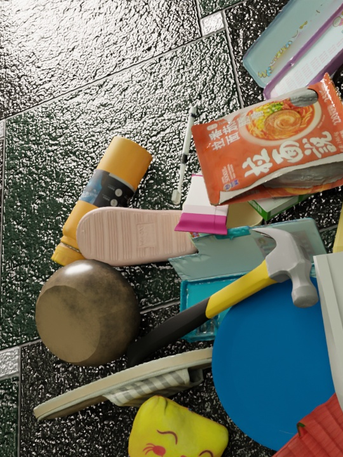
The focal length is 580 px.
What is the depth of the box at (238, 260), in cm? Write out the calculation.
Edge pixels: (183, 338), (318, 234)
Actual size across the line of sight ~ 24.0 cm
Apparent size = sqrt((318 - 183)**2 + (338 - 234)**2) = 170 px
Depth = focal length * actual size / apparent size = 580 * 24.0 / 170 = 81.9 cm
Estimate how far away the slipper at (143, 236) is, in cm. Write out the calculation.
Edge pixels: (76, 236), (191, 236)
Actual size across the line of sight ~ 18.2 cm
Apparent size = 191 - 76 = 115 px
Depth = focal length * actual size / apparent size = 580 * 18.2 / 115 = 91.8 cm
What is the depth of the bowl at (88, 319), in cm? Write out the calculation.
Edge pixels: (87, 259), (87, 366)
Actual size across the line of sight ~ 15.8 cm
Apparent size = 366 - 259 = 107 px
Depth = focal length * actual size / apparent size = 580 * 15.8 / 107 = 85.6 cm
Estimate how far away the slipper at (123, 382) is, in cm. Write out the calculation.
Edge pixels: (36, 418), (212, 359)
Actual size across the line of sight ~ 25.5 cm
Apparent size = sqrt((212 - 36)**2 + (418 - 359)**2) = 186 px
Depth = focal length * actual size / apparent size = 580 * 25.5 / 186 = 79.5 cm
